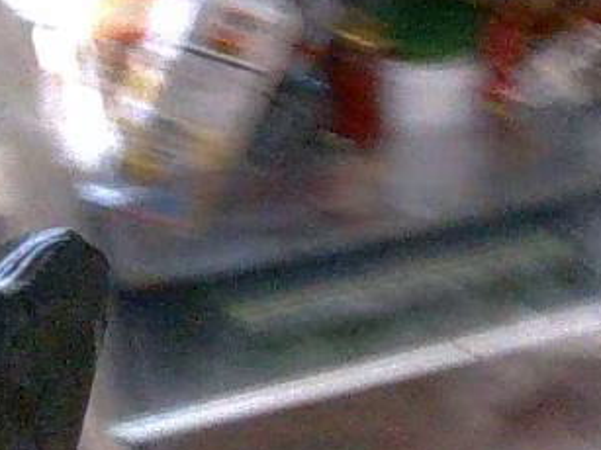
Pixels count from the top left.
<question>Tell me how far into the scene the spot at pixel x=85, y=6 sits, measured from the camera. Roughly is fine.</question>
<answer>about 21 in</answer>
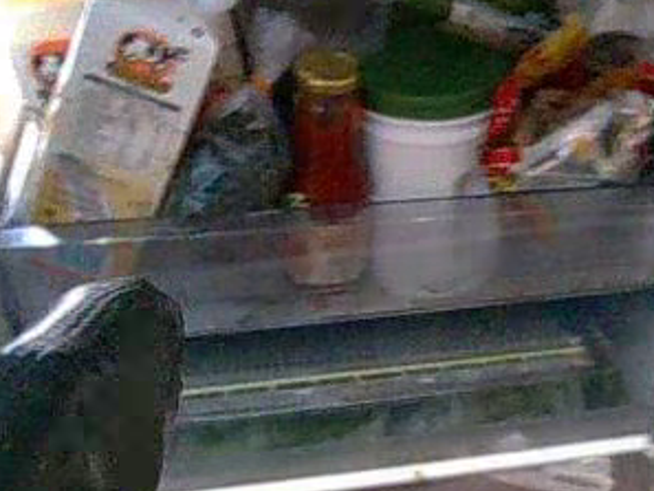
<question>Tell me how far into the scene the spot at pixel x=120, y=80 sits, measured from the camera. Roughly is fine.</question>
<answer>about 19 in</answer>
